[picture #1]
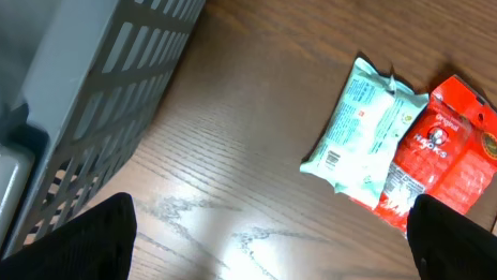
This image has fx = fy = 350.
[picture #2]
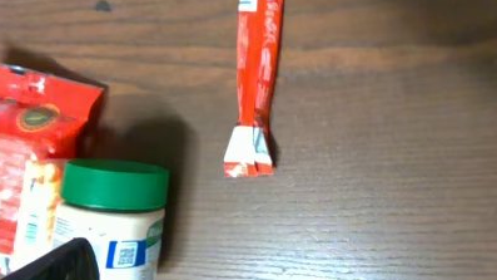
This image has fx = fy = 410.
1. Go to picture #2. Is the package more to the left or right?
left
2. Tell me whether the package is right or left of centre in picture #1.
right
